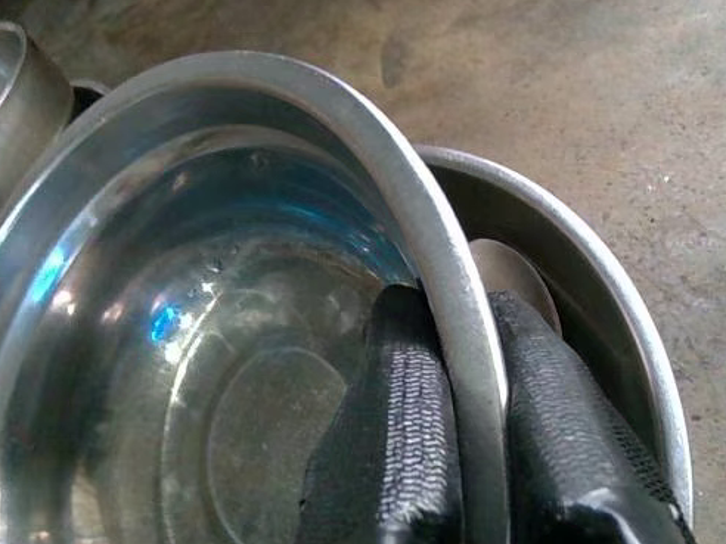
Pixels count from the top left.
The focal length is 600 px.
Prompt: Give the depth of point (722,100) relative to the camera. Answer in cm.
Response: 17

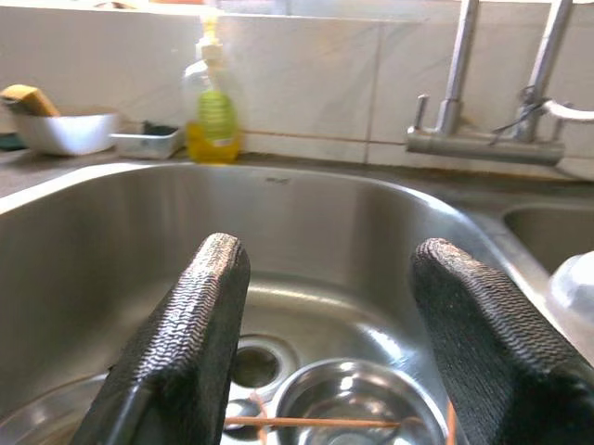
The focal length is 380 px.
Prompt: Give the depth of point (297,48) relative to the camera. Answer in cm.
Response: 50

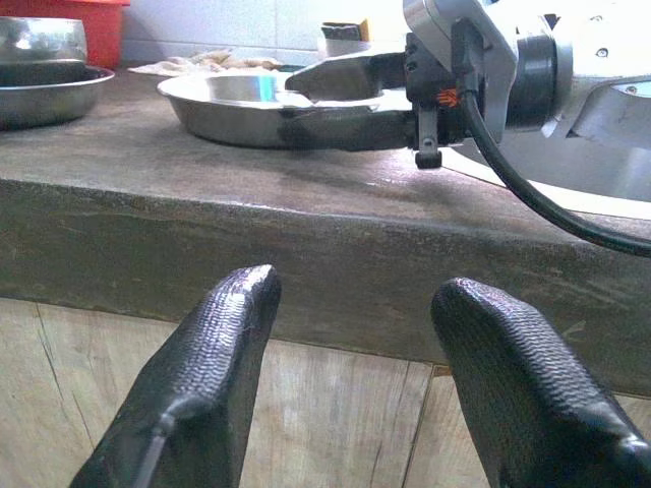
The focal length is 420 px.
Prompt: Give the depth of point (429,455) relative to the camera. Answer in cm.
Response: 28

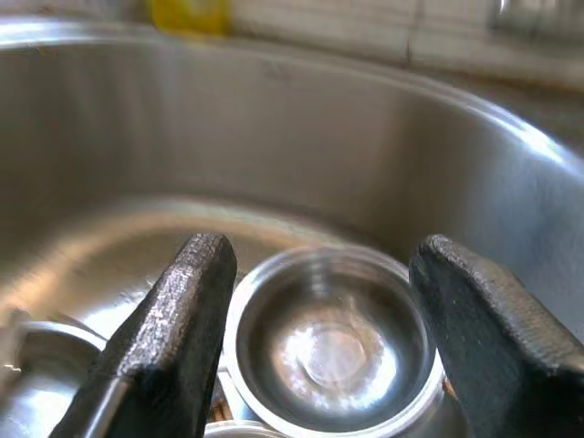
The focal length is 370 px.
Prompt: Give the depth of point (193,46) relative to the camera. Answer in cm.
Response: 34

